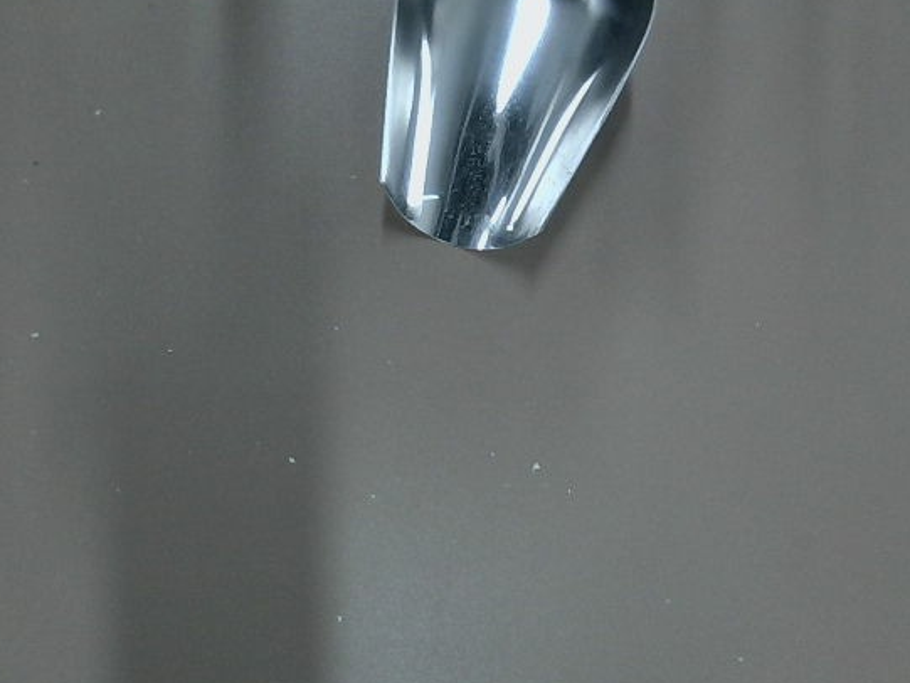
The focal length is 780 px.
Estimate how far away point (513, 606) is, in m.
0.332
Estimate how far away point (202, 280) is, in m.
0.327
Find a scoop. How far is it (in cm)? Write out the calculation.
Location: (522, 22)
Endpoints: (388, 72), (619, 93)
Size in the image = √((619 - 388)² + (93 - 72)²) = 232 px
Real size ≈ 9.1 cm
Depth = focal length · real size / size in the image = 780 · 9.1 / 232 = 30.6 cm
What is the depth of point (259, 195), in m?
0.328
